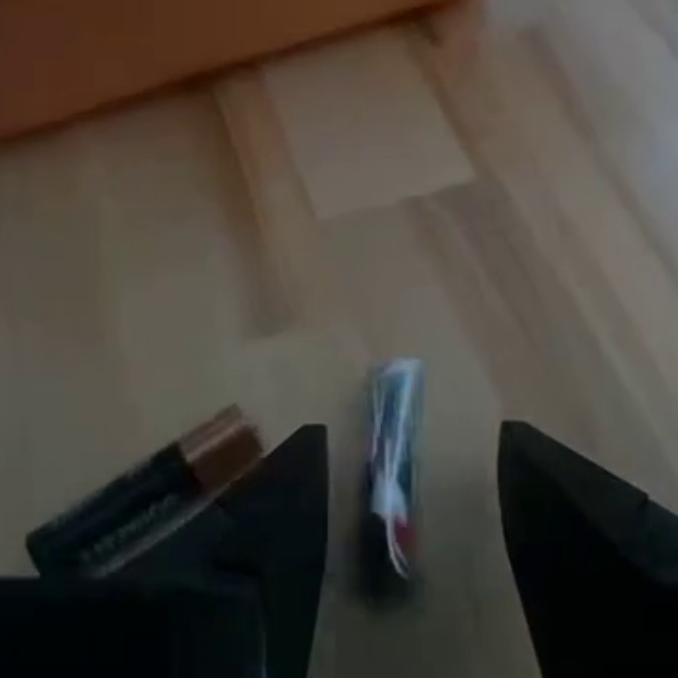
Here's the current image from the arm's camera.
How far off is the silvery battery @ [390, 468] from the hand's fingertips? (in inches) 0.2 inches
